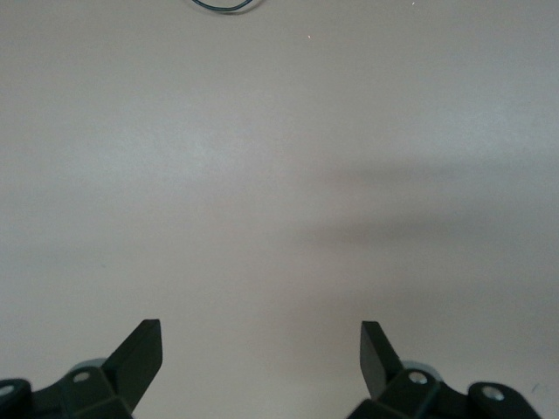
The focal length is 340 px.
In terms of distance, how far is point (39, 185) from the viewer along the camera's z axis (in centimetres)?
57.2

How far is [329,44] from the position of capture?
0.522 m

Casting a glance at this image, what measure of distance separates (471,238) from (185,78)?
527mm

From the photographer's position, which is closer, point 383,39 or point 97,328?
point 383,39

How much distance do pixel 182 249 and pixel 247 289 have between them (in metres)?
0.131

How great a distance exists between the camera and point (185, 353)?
60.0cm

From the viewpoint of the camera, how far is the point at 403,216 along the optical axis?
1.798ft

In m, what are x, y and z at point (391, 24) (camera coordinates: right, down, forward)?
(0.168, -0.289, 0.514)

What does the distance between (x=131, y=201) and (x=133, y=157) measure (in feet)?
0.239

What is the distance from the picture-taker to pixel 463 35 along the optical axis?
50.9 centimetres

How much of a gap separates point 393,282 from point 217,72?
0.446 metres

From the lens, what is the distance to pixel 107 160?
560 mm

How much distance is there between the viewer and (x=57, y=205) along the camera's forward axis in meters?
0.574

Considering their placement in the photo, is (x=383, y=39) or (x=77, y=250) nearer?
(x=383, y=39)

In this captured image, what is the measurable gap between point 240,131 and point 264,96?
0.066 metres

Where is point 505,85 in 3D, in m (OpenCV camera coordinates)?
(0.340, -0.195, 0.513)

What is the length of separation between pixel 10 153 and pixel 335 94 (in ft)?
1.800

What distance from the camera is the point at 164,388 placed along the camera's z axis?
0.618m

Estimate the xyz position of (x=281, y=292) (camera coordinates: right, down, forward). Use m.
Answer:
(0.000, 0.135, 0.579)

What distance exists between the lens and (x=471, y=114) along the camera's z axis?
1.709ft

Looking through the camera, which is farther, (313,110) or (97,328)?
(97,328)
